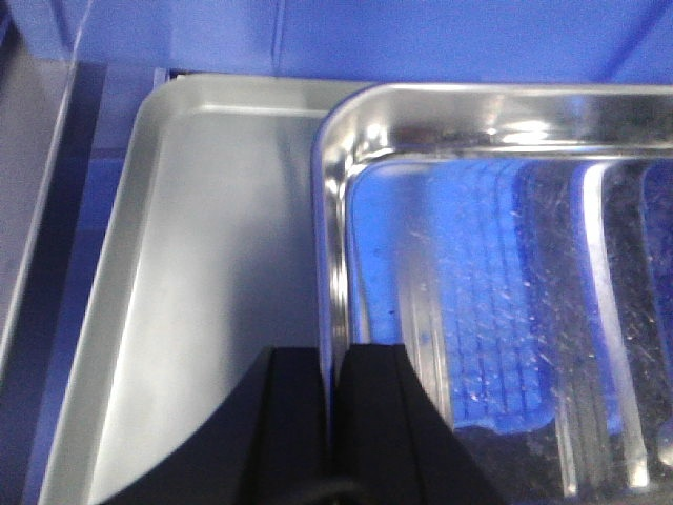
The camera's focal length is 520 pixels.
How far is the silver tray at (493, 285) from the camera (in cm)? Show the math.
True size ≈ 15.2 cm
Edges: (493, 85), (493, 479)
Size in pixels = 479 - 85 = 394 px
Distance = focal length * true size / size in pixels = 520 * 15.2 / 394 = 20.1 cm
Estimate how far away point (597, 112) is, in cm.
23.1
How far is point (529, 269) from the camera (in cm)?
20.9
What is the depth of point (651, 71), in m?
0.252
